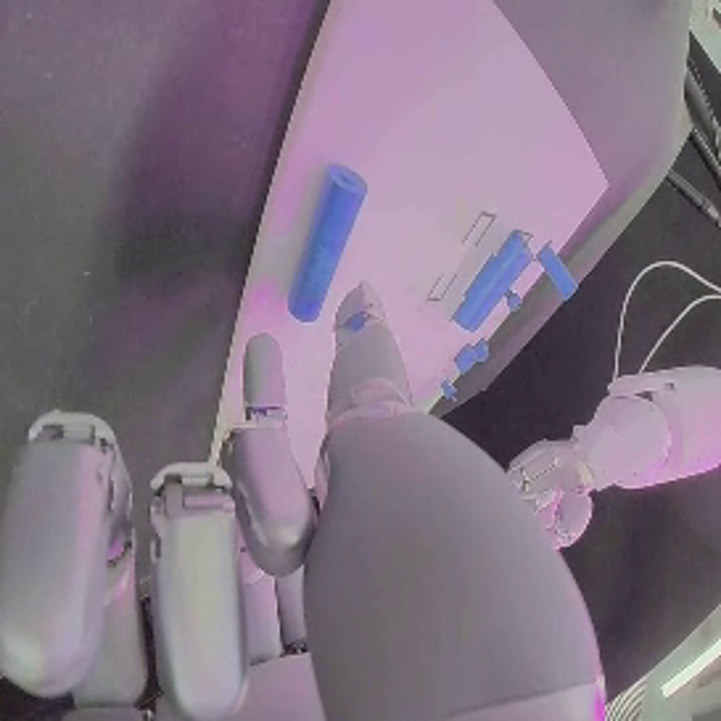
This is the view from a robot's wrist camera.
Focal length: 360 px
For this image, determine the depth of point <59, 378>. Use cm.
Maybe 9.2 cm.
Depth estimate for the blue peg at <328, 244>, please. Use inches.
Looks like 4.6 in.
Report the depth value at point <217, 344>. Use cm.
Close to 14.1 cm.
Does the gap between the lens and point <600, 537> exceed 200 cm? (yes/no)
No.
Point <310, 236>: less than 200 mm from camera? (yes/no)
Yes.
